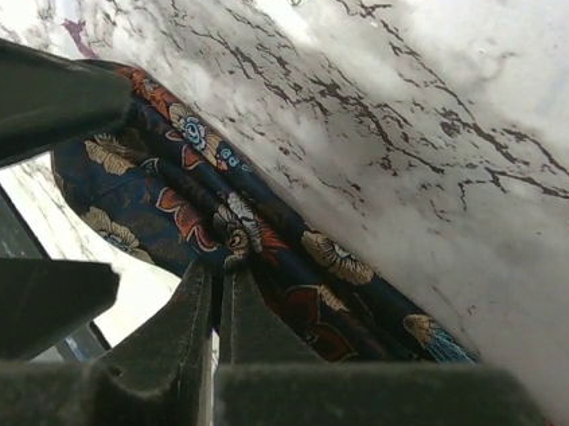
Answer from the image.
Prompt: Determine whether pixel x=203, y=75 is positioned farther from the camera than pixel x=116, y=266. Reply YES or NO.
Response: NO.

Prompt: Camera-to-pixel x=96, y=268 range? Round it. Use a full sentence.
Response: The depth of pixel x=96, y=268 is 16 cm.

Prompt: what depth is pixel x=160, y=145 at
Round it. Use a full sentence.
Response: From where the picture was taken, pixel x=160, y=145 is about 15 cm away.

